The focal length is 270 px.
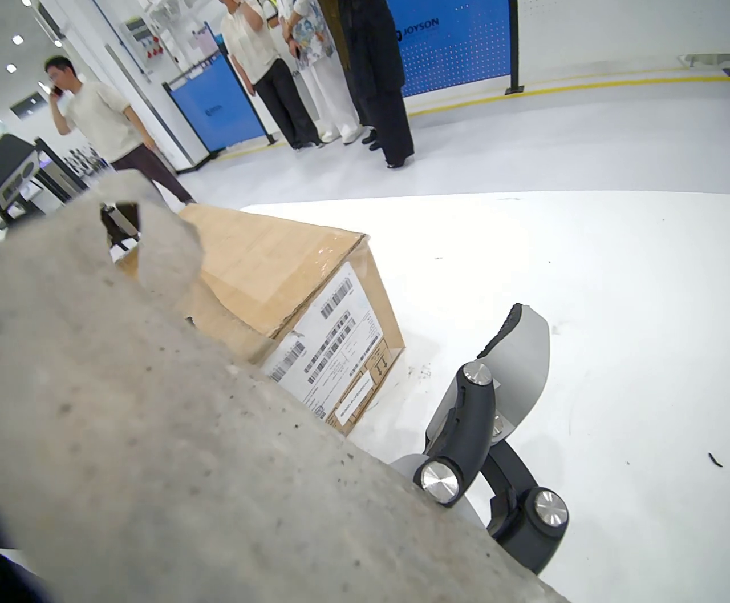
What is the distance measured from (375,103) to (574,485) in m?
1.844

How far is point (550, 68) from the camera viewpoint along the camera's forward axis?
1.924 meters

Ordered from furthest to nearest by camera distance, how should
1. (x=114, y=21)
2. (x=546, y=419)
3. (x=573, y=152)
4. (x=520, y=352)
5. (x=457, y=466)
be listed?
(x=114, y=21), (x=573, y=152), (x=546, y=419), (x=520, y=352), (x=457, y=466)

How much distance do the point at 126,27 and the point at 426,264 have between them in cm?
503.7

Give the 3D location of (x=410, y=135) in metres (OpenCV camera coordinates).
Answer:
(0.372, -1.026, 1.755)

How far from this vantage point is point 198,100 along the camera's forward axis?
3.417 metres

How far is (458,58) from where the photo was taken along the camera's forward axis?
2.135 m

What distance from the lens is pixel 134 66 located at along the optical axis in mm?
3191

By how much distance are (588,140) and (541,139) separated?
0.836 feet

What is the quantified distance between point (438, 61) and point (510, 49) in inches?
22.15

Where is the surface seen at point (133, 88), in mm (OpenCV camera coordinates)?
(-2812, -2610, 3260)

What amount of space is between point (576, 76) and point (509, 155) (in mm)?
1156

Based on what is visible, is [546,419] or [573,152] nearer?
[546,419]

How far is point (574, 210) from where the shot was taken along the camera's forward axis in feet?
1.095

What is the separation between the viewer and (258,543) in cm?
4.8

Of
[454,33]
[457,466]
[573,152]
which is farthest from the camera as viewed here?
[454,33]

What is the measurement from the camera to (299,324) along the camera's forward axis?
174 millimetres

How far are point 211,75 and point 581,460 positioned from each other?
4.391 meters

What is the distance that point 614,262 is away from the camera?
0.274m

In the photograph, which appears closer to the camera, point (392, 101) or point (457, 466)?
point (457, 466)

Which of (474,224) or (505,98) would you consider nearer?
(474,224)

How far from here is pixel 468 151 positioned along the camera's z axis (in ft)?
5.870

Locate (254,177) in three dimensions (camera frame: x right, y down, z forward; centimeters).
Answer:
(-106.0, -122.7, 289.9)
